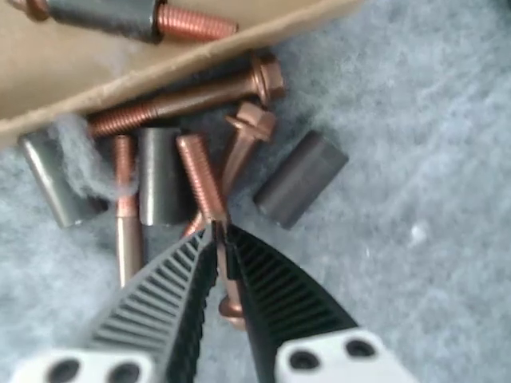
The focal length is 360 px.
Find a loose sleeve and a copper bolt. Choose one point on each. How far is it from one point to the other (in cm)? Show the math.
Loose sleeve: at (302, 180), depth ≈ 14.0 cm
Copper bolt: at (200, 171), depth ≈ 13.3 cm
Gap across the image ≈ 3.9 cm
Depth gap = 14.0 − 13.3 = 0.7 cm
Straight-line distance = √(gap across the image² + depth gap²) = √(3.9² + 0.7²) = 4.0 cm
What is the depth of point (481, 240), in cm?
14.3
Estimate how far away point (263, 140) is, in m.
0.14
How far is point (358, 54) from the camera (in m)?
0.14
